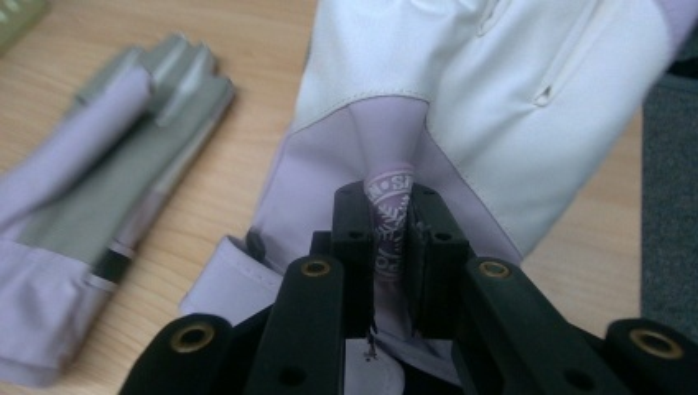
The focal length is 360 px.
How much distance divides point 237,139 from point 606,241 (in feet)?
0.810

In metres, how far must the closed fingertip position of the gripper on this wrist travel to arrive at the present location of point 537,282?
0.135

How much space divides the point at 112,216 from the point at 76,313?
0.181 ft

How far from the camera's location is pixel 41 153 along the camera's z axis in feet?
0.699

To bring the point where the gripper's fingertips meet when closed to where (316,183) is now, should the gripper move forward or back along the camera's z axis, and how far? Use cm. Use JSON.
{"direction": "forward", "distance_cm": 3.2}

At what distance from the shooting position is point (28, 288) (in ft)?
0.621

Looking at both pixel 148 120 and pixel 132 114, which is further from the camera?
pixel 148 120

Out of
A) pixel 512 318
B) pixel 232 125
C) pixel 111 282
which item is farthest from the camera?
pixel 232 125

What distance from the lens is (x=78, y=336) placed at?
0.191 metres

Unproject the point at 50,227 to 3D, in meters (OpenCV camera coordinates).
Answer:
(-0.173, 0.018, 0.206)

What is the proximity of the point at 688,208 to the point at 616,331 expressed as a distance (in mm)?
1071

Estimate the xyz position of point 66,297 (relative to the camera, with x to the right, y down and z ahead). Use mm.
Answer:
(-150, 53, 189)

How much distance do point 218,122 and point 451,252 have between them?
0.787ft

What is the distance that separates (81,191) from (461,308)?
0.238m

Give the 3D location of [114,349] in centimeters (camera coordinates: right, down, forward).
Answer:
(-13.2, 8.6, 20.0)

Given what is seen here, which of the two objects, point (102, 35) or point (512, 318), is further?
point (102, 35)

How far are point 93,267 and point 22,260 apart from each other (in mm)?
39

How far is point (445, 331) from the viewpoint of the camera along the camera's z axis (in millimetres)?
80

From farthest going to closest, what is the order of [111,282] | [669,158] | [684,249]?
[669,158] → [684,249] → [111,282]

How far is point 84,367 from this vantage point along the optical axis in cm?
19.7

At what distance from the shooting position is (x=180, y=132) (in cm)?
24.1

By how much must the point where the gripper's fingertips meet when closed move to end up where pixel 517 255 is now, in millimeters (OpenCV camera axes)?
(59, 17, 30)

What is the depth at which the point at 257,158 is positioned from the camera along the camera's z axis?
9.93 inches

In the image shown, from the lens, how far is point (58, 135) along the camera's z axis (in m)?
0.216

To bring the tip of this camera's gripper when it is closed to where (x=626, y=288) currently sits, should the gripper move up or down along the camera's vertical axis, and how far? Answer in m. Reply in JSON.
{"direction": "down", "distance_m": 0.043}

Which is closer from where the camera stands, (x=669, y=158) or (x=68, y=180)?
(x=68, y=180)

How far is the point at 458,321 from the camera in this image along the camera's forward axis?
0.077 meters
